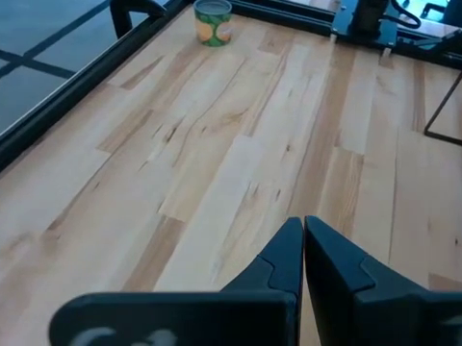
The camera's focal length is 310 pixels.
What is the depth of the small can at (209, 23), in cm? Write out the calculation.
True span ≈ 5.8 cm
Endpoints: (195, 23), (229, 23)
Apparent span = 229 - 195 = 34 px
Depth = focal length · true span / apparent span = 310 · 5.8 / 34 = 52.9 cm
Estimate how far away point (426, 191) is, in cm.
40.6
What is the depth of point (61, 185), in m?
0.35
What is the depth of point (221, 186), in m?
0.38
